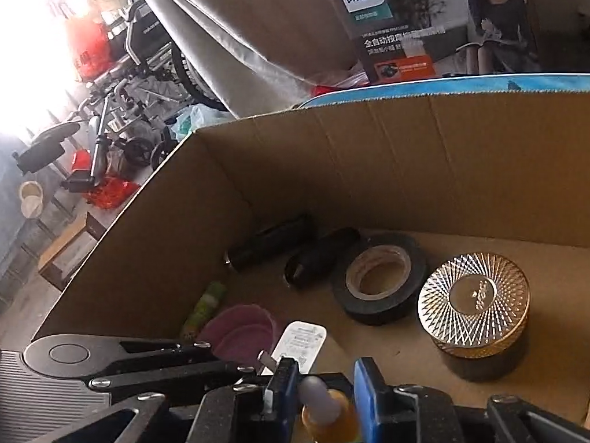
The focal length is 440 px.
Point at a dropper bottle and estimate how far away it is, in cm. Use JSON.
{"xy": [328, 415], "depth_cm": 15.0}
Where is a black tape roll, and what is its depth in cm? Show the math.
Pixel: (389, 248)
Edges: (335, 297), (426, 261)
Size in pixels = √((426 - 335)² + (297 - 261)²) = 98 px
Actual size ≈ 6.8 cm
Depth = focal length · actual size / size in pixels = 440 · 6.8 / 98 = 30.5 cm
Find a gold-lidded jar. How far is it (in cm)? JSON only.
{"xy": [472, 306], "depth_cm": 21.6}
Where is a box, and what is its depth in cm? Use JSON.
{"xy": [527, 178], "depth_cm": 23.2}
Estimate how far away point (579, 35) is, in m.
1.185
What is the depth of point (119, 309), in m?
0.315
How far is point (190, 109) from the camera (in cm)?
167.9
